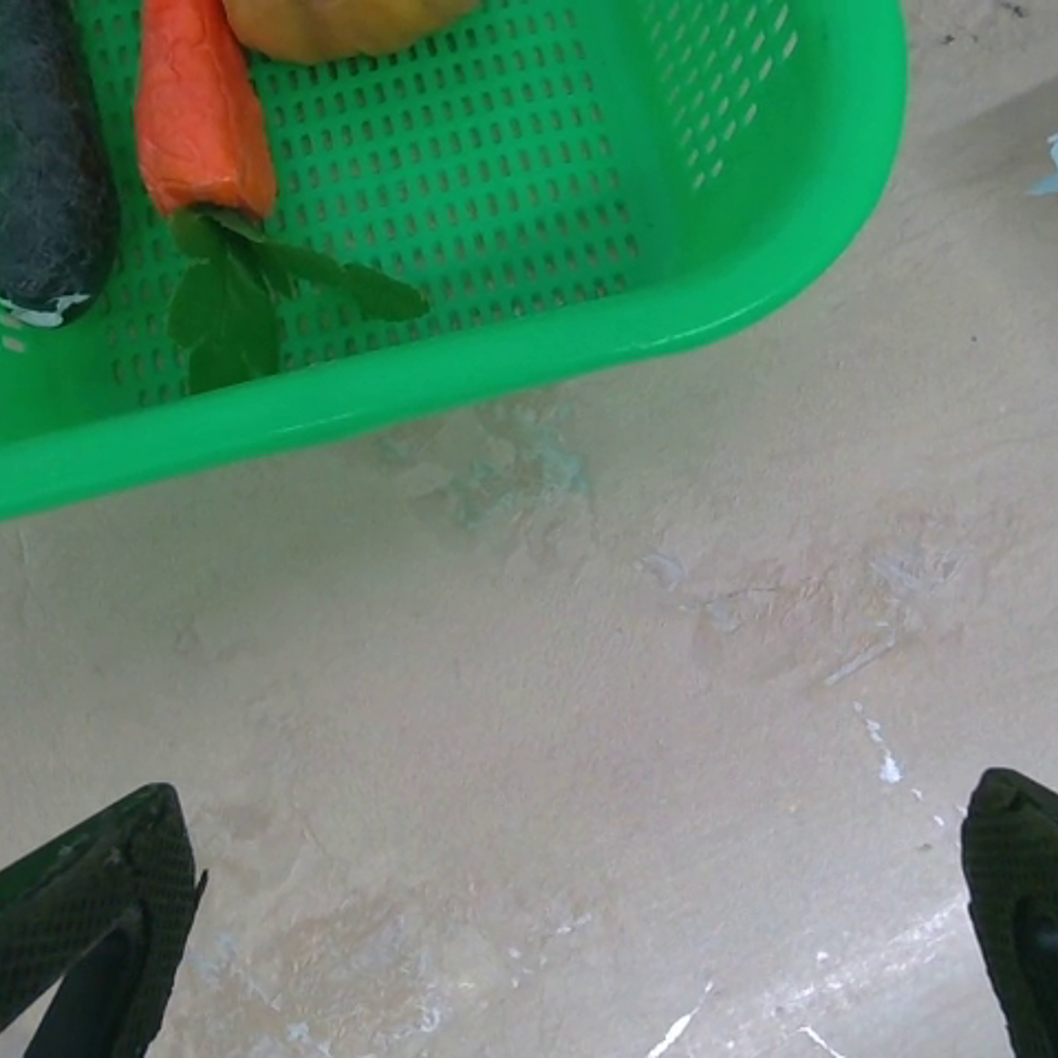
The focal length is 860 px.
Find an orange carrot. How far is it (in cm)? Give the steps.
Pixel: (201, 133)
Endpoints: (135, 110), (261, 110)
Size in the image = 261 - 135 = 126 px
Real size: about 3.4 cm
Distance = focal length * real size / size in the image = 860 * 3.4 / 126 = 23.2 cm
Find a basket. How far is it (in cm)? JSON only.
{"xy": [607, 181], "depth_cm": 27.2}
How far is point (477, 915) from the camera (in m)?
0.24
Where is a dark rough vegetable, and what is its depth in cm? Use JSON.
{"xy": [45, 186], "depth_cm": 23.4}
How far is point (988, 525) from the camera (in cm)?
25.8
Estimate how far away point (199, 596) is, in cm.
25.9
